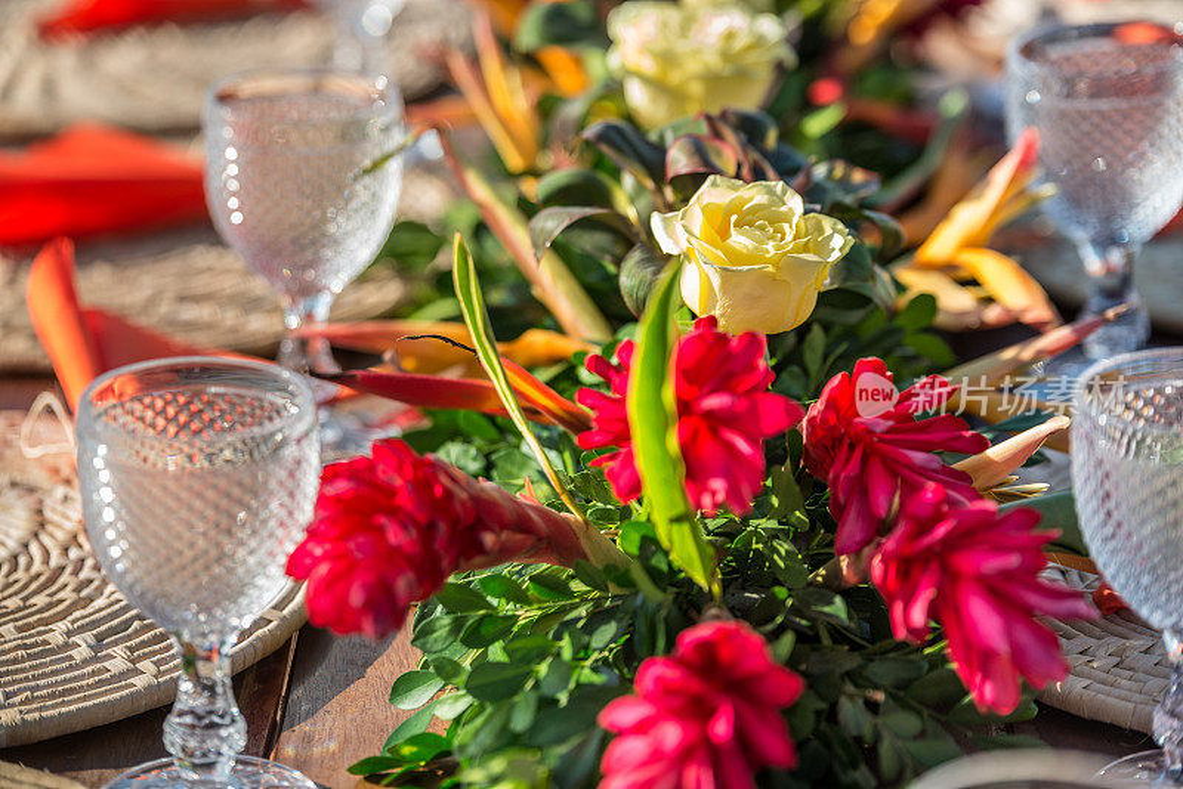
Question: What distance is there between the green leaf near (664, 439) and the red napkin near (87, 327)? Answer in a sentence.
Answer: Measured in 3D, the distance from the green leaf near (664, 439) to the red napkin near (87, 327) is 44.6 centimeters.

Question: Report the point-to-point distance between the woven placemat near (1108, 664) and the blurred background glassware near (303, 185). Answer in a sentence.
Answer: From the woven placemat near (1108, 664) to the blurred background glassware near (303, 185) it is 43.6 centimeters.

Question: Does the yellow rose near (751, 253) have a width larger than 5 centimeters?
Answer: yes

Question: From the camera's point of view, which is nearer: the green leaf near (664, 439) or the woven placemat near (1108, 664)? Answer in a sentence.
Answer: Of the green leaf near (664, 439) and the woven placemat near (1108, 664), the lower depth value goes to the green leaf.

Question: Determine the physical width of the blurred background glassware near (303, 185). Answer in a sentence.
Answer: Edge to edge, the blurred background glassware near (303, 185) spans 9.4 centimeters.

